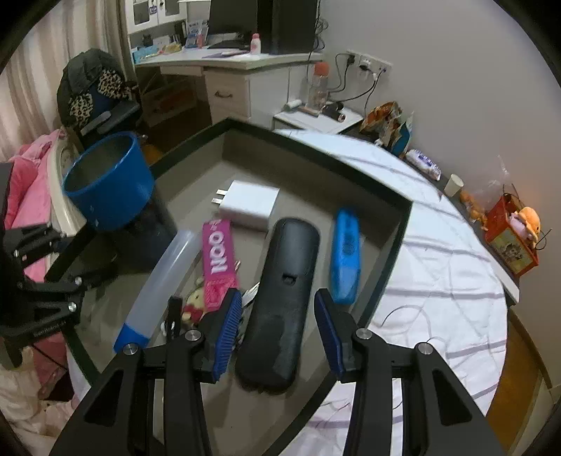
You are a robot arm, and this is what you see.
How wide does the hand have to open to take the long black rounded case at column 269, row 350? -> about 4.1 cm
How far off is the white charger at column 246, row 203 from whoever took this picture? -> about 20.0 cm
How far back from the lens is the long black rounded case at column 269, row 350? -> about 14.1 cm
